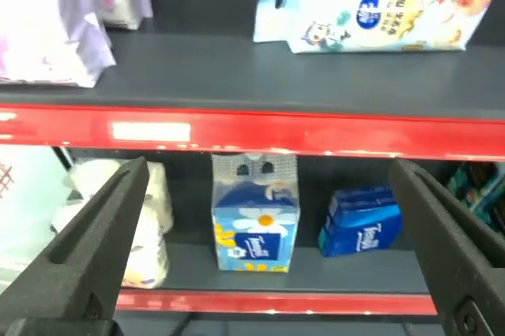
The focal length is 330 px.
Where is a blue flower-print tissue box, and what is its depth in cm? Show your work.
Position in the image: (255, 190)
Edges: (212, 213), (299, 213)
Apparent span = 299 - 212 = 87 px
Physical span: about 13.1 cm
Depth = focal length * physical span / apparent span = 330 * 13.1 / 87 = 49.7 cm
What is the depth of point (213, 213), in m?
0.504
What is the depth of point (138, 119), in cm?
30.9
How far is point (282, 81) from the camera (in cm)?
33.4
